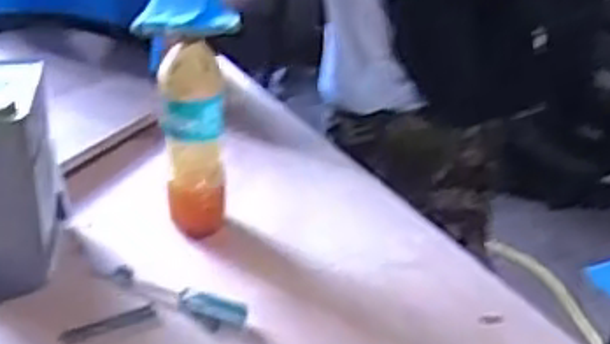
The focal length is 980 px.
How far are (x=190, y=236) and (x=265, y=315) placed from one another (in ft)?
0.561

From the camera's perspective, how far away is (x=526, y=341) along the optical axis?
1088 mm

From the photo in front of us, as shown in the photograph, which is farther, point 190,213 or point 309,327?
point 190,213

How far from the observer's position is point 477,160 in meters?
1.677

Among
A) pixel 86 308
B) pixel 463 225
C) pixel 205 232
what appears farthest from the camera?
pixel 463 225

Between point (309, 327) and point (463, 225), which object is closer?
point (309, 327)

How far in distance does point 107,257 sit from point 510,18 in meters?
0.612

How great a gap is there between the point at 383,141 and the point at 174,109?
41.9cm

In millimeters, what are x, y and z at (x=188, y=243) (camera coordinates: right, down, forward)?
(-146, 89, 1224)

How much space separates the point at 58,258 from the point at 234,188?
256 millimetres

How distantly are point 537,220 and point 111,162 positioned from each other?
5.564 feet

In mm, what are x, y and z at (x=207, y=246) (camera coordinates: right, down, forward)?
(-122, 93, 1218)

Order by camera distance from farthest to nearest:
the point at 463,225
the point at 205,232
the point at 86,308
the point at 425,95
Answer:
the point at 463,225
the point at 425,95
the point at 205,232
the point at 86,308

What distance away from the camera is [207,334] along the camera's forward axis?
1069 mm

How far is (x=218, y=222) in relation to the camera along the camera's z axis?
1236 mm

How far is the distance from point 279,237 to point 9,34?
0.812 m

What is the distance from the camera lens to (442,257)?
3.957 feet

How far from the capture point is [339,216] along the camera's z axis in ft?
4.173

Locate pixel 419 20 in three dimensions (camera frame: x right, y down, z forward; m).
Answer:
(0.159, -0.213, 1.389)

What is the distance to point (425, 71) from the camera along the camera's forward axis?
55.82 inches

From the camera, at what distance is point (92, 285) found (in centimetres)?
114.5

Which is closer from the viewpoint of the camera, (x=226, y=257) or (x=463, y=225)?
(x=226, y=257)

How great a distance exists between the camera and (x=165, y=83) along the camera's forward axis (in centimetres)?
115.8
